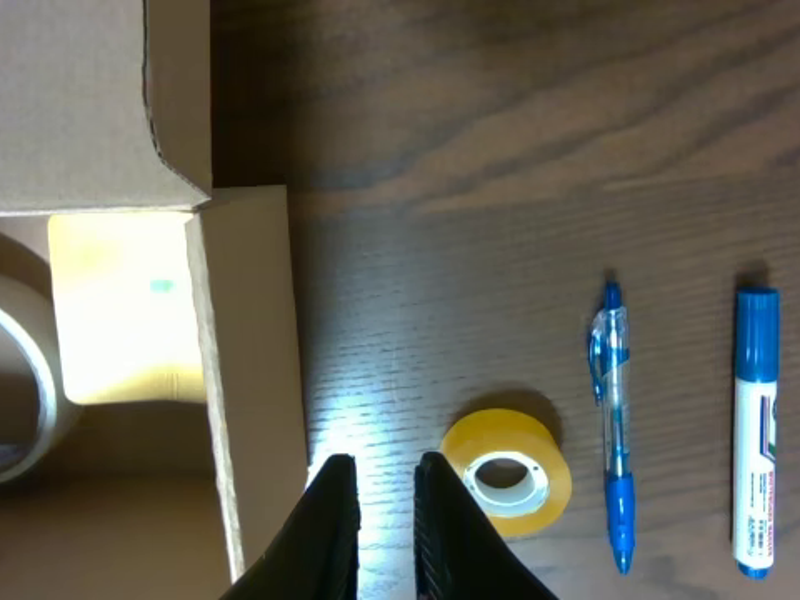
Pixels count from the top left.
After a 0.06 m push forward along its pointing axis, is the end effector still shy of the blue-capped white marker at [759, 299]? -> Yes
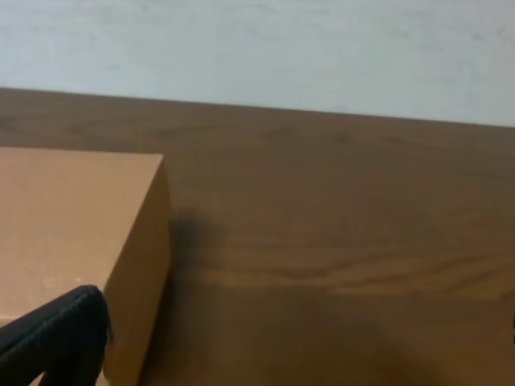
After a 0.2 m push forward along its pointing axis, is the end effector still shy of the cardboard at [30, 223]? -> No
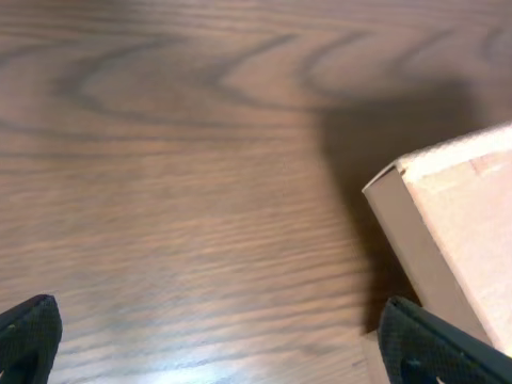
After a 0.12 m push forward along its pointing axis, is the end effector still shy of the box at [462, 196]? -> Yes
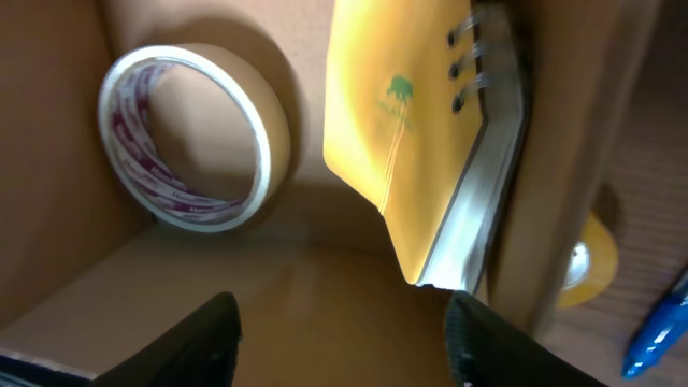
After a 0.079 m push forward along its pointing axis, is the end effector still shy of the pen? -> No
